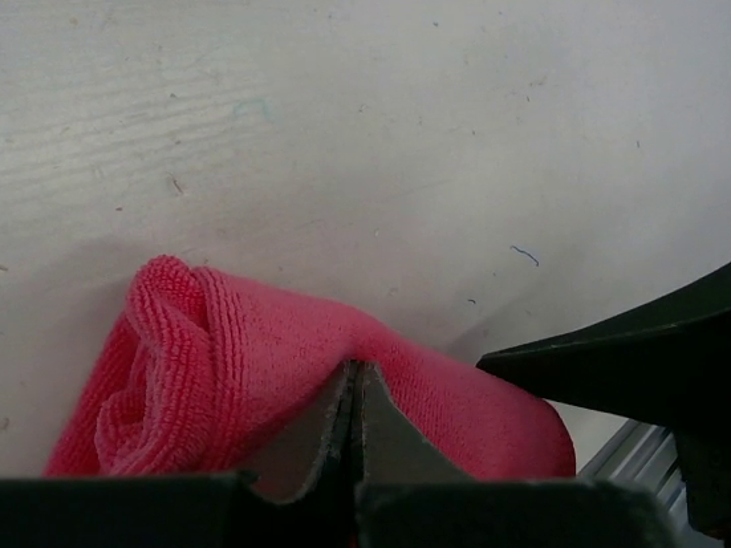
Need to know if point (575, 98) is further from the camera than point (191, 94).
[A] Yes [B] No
A

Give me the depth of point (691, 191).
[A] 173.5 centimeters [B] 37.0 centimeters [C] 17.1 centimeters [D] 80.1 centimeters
B

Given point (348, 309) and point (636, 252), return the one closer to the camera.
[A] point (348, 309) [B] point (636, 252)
A

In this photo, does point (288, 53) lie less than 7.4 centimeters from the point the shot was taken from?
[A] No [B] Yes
A

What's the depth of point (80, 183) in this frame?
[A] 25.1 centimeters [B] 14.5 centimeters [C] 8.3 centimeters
B

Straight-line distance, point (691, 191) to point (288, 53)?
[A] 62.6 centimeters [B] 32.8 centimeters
B

